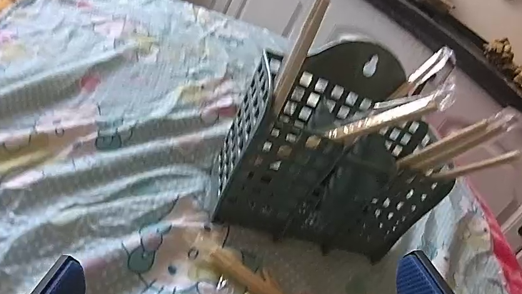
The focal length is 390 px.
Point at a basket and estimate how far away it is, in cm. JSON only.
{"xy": [282, 180], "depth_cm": 27.6}
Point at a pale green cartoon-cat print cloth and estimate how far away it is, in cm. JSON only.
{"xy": [70, 124], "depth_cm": 30.6}
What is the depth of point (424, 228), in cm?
41.5
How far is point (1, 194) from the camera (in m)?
0.23
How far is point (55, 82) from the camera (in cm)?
33.1
